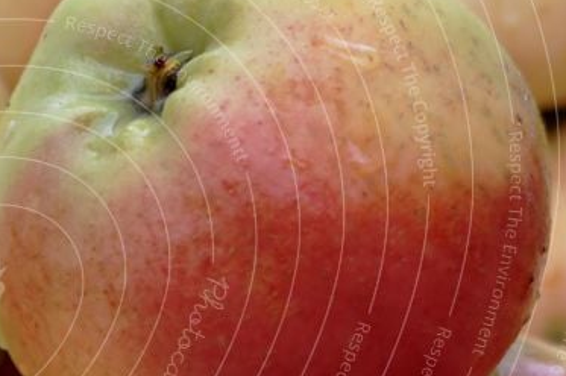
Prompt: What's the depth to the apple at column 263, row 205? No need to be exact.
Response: I'd say 31 cm.

